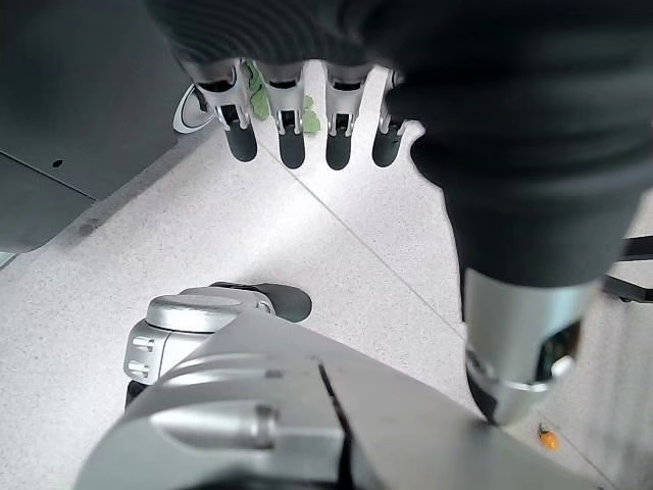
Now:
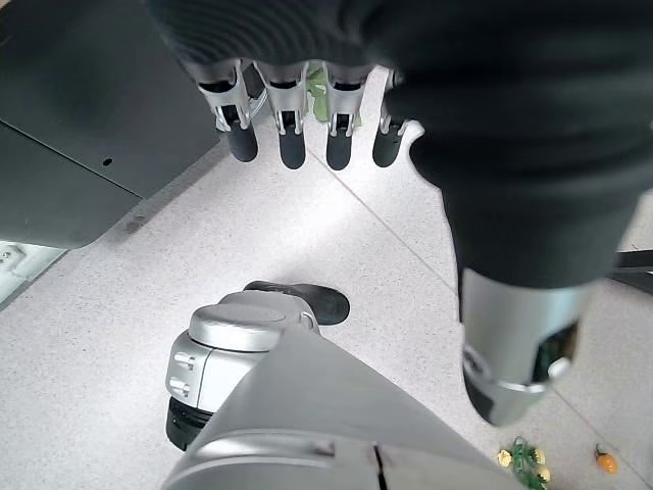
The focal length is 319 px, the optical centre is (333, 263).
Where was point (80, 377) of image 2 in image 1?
[32, 385]
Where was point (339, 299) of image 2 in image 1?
[301, 297]
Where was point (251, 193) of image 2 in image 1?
[211, 195]
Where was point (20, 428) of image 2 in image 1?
out of view
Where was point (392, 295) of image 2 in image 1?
[352, 292]
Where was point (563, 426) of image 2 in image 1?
hidden
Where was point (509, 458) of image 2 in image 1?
hidden
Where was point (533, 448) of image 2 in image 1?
hidden
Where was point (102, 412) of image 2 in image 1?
[57, 421]
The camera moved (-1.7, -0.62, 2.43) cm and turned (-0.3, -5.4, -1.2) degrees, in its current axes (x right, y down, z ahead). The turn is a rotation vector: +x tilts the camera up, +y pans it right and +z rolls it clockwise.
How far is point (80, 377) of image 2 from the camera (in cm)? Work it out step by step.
Match in image 1: (32, 385)
Lens distortion: small
Without the rotation = (32, 385) rotated by (0.3, 5.4, 1.2) degrees = (83, 368)
Disparity in y = 368 - 377 = -9 px, too small to triangulate
Estimated depth ≈ 58.8 cm
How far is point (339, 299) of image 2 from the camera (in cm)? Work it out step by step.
Match in image 1: (301, 297)
Lens distortion: small
Without the rotation = (301, 297) rotated by (0.3, 5.4, 1.2) degrees = (330, 295)
Disparity in x = 330 - 339 = -9 px, too small to triangulate
Estimated depth ≈ 64.5 cm
